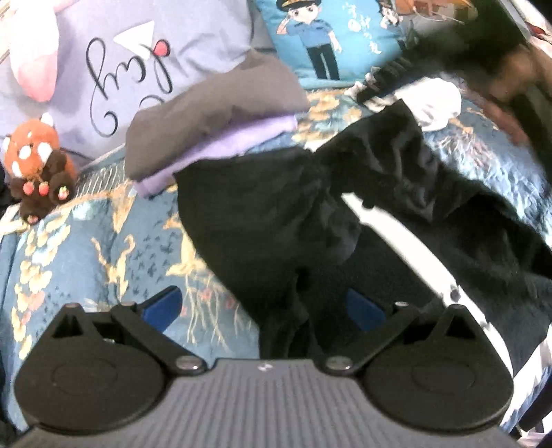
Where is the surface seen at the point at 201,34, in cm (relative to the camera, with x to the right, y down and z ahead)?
(-13.7, -41.6, 44.0)

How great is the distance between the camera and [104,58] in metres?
0.445

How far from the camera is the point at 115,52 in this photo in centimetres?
45.1

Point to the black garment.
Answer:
(276,214)

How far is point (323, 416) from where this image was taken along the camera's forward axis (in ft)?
0.137

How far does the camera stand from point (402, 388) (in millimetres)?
45

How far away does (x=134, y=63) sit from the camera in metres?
0.485

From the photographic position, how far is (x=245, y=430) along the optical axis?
0.038 metres

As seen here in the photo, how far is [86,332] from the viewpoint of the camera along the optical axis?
0.207 feet

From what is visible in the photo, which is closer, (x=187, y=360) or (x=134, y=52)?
(x=187, y=360)

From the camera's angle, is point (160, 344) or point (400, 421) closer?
point (400, 421)

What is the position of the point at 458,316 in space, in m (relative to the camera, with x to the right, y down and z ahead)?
(0.071, 0.033, 0.072)

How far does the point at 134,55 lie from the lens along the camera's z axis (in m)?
0.475

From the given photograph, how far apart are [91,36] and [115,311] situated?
2.312 ft

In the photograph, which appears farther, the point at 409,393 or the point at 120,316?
the point at 120,316

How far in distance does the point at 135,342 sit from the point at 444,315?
0.351 ft

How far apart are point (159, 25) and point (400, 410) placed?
0.746 m

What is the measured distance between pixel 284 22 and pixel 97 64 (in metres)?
0.458
